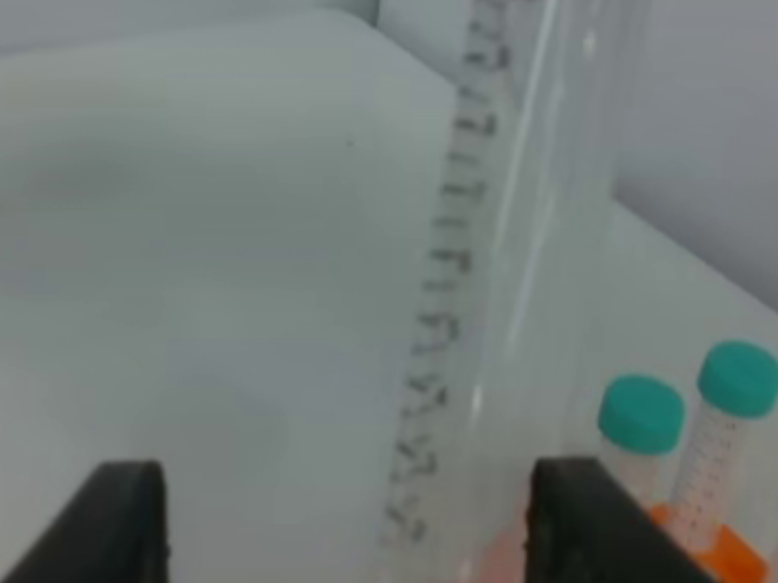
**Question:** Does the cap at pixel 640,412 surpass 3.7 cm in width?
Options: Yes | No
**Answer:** No

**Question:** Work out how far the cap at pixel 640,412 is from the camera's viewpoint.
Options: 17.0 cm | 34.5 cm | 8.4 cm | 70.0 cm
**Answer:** 34.5 cm

